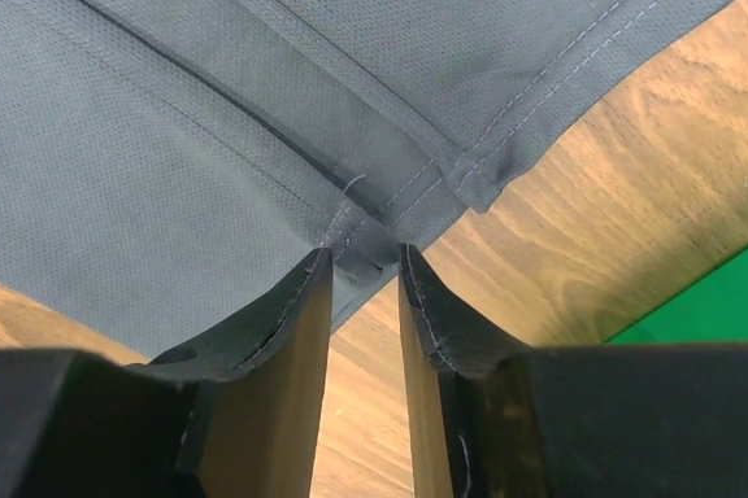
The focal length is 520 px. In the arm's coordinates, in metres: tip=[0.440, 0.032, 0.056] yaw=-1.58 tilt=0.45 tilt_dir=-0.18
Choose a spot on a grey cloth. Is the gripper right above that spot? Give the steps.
Grey cloth: pixel (201, 56)
Where the gripper would land: (361, 227)
Offset right in the picture ≈ -0.043 m
Offset up in the picture ≈ 0.055 m
Picture right, in the arm's axes = (cos(yaw), sin(yaw)) = (cos(-1.58), sin(-1.58)) = (-0.009, -1.000)
Picture up, in the arm's axes = (-sin(yaw), cos(yaw)) = (1.000, -0.009)
Move = offset right × picture right + offset up × picture up = -0.043 × (-0.009, -1.000) + 0.055 × (1.000, -0.009) = (0.055, 0.043) m
Goal = tip + move = (0.440, 0.032) + (0.055, 0.043) = (0.495, 0.075) m
Distance to move = √(0.055² + 0.043²) = 0.070 m
Lined up (within 0.02 m)? 0.070 ≥ 0.02, so no
